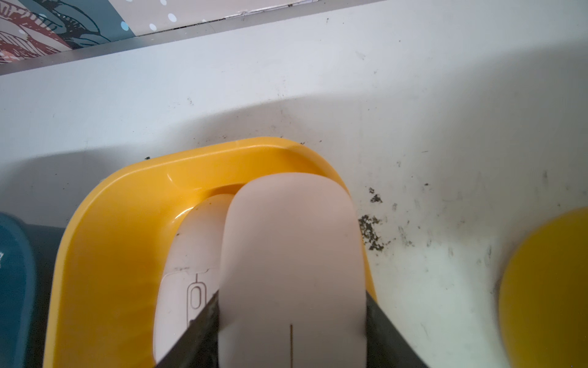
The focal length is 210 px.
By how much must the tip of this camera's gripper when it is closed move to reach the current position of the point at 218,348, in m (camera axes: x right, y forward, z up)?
(-0.025, -0.027, -0.001)

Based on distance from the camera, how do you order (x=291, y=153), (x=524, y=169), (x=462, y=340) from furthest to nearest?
(x=524, y=169), (x=462, y=340), (x=291, y=153)

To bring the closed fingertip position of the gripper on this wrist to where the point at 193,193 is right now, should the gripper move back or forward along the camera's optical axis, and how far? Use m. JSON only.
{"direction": "forward", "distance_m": 0.056}

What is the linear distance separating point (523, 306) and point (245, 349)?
171 mm

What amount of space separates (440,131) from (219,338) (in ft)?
0.675

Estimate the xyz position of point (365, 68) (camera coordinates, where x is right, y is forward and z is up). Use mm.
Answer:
(70, 197, 101)

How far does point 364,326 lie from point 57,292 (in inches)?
6.14

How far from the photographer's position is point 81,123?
21.4 centimetres

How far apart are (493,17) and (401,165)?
168 mm

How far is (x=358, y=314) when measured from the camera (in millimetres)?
70

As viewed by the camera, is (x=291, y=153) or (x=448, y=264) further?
(x=448, y=264)

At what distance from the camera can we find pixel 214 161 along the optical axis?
0.124 m

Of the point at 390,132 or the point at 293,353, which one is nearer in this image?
the point at 293,353

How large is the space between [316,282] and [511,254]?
17.3 cm

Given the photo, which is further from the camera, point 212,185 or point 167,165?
point 212,185

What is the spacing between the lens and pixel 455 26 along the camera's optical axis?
197 mm

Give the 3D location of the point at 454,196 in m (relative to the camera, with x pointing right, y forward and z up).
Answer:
(0.129, 0.163, -0.011)

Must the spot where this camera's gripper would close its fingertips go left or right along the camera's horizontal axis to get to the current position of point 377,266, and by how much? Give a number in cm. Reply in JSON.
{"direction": "right", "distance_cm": 6.4}

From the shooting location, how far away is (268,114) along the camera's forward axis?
0.641ft

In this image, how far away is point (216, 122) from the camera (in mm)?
199

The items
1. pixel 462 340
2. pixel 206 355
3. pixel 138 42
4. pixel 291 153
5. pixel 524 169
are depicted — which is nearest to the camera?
pixel 206 355

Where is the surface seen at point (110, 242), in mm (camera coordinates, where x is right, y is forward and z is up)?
(-120, 136, -37)

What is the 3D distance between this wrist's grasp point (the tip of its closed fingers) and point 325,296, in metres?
0.030

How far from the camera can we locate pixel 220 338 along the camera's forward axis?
69 millimetres

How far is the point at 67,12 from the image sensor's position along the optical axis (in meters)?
0.233

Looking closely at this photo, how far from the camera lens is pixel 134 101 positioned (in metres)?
0.214

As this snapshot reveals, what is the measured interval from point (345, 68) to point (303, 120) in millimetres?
65
